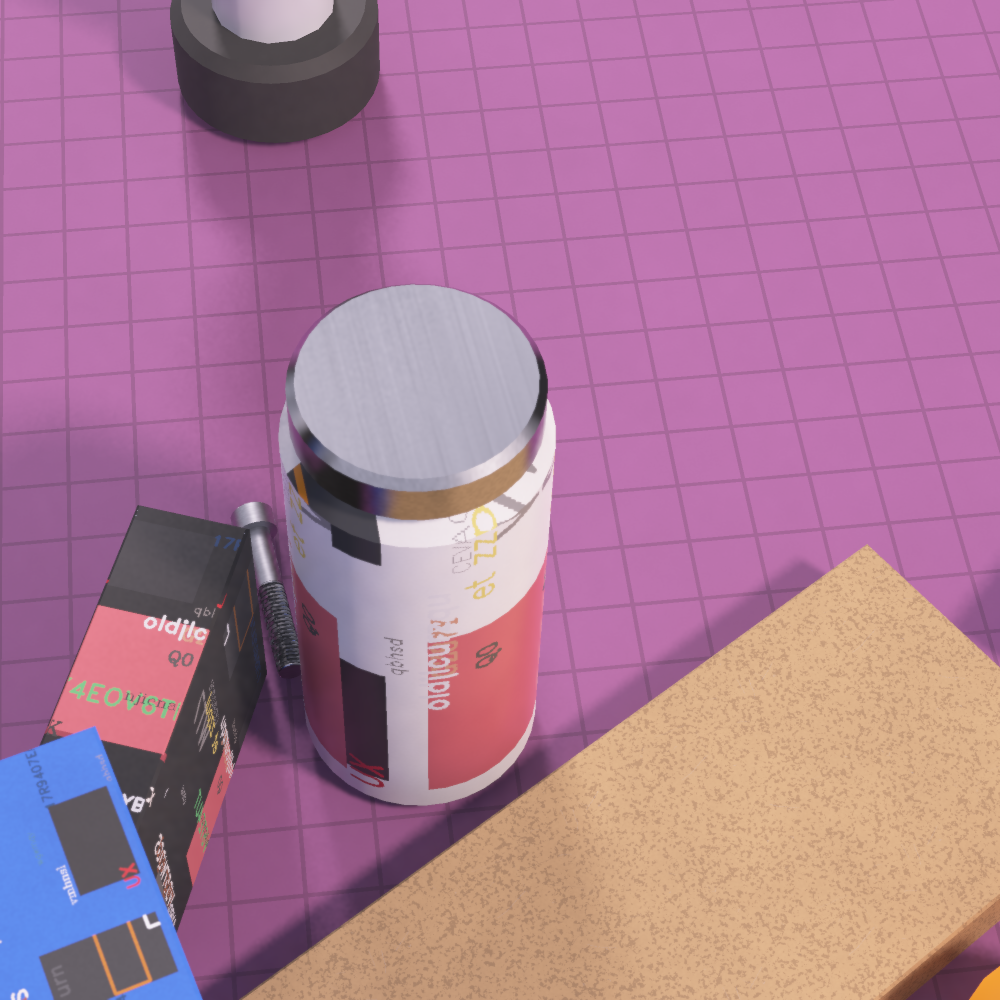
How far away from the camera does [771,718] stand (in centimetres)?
59.0

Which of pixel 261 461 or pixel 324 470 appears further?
pixel 261 461

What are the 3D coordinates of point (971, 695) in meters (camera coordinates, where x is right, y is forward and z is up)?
(0.127, 0.596, -0.053)

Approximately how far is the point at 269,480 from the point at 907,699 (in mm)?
199

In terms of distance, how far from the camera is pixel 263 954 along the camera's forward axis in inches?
22.66

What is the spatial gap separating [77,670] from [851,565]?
8.57 inches

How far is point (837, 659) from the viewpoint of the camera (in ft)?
1.97

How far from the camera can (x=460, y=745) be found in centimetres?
57.1

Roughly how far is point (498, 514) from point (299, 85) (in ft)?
0.87

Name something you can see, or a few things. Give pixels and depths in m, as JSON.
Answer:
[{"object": "jar", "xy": [418, 537], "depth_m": 0.491}, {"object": "bolt", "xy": [270, 586], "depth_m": 0.629}]

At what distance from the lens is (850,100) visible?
0.76 metres

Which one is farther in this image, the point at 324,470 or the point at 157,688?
the point at 157,688

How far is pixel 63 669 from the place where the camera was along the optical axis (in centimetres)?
62.3

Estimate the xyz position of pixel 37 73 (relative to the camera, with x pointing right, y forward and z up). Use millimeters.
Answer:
(-157, 755, 145)

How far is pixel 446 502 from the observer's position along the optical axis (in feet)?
1.58

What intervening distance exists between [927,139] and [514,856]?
31.3 centimetres

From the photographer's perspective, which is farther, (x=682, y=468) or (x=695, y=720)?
(x=682, y=468)

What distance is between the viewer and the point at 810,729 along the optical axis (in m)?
0.59
